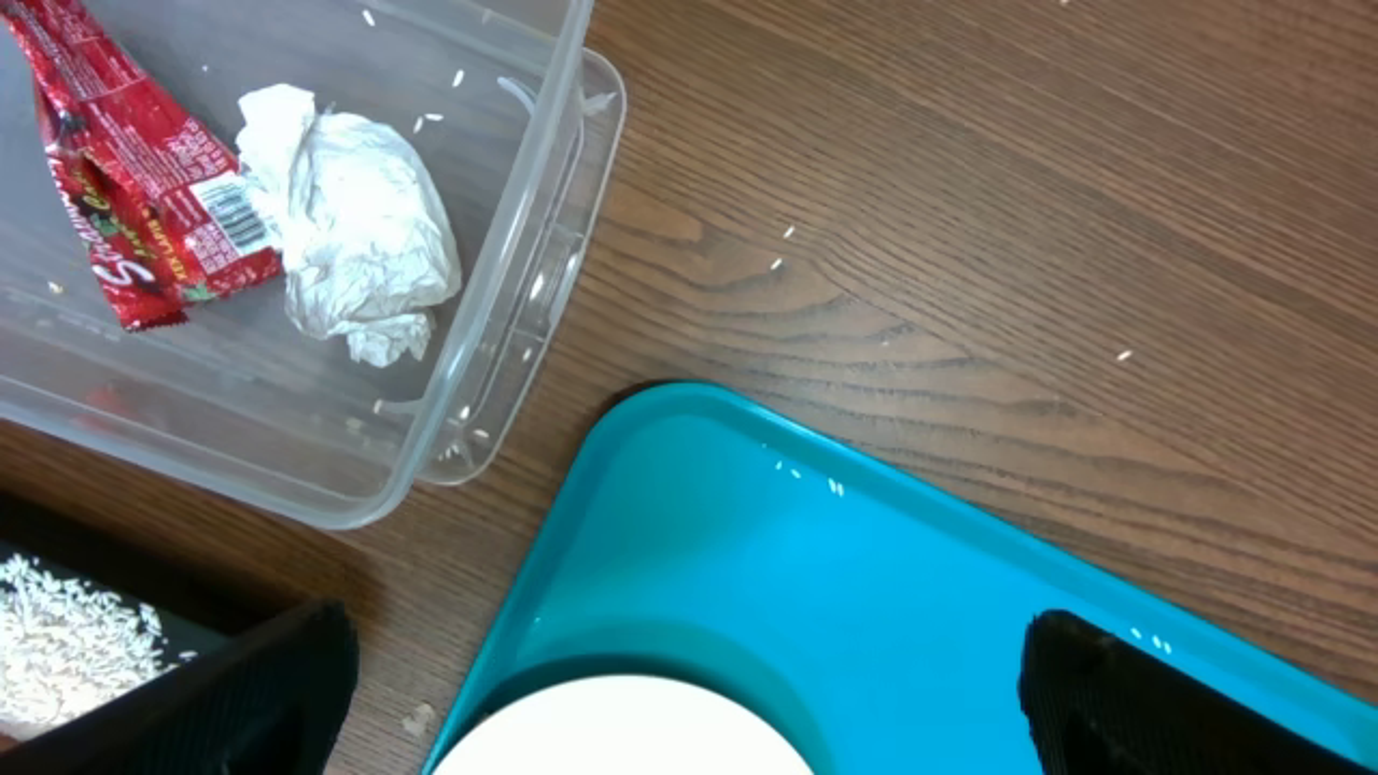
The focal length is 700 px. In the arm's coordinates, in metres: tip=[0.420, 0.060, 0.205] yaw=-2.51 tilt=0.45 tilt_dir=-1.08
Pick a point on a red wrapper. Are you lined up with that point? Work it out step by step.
Red wrapper: pixel (145, 173)
Spot straight below the gripper: (658, 461)
Error right in the picture ≈ -0.179 m
Error up in the picture ≈ 0.105 m
Picture right, in the arm's axes = (cos(yaw), sin(yaw)) = (cos(-2.51), sin(-2.51)) = (-0.807, -0.590)
Picture up, in the arm's axes = (-sin(yaw), cos(yaw)) = (0.590, -0.807)
Move = error right × picture right + error up × picture up = -0.179 × (-0.807, -0.590) + 0.105 × (0.590, -0.807) = (0.206, 0.021) m
Target = tip + move = (0.420, 0.060) + (0.206, 0.021) = (0.626, 0.081) m
Length of the move = √(0.206² + 0.021²) = 0.207 m
Lined up (within 0.02 m)? 0.207 ≥ 0.02, so no
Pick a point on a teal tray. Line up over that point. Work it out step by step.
Teal tray: pixel (754, 567)
Spot straight below the gripper: (658, 461)
Error right in the picture ≈ 0.042 m
Error up in the picture ≈ -0.047 m
Picture right, in the arm's axes = (cos(yaw), sin(yaw)) = (cos(-2.51), sin(-2.51)) = (-0.807, -0.590)
Picture up, in the arm's axes = (-sin(yaw), cos(yaw)) = (0.590, -0.807)
Move = error right × picture right + error up × picture up = 0.042 × (-0.807, -0.590) + (-0.047) × (0.590, -0.807) = (-0.062, 0.013) m
Target = tip + move = (0.420, 0.060) + (-0.062, 0.013) = (0.358, 0.073) m
Length of the move = √((-0.062)² + 0.013²) = 0.063 m
Already lined up (within 0.02 m)? 0.063 ≥ 0.02, so no
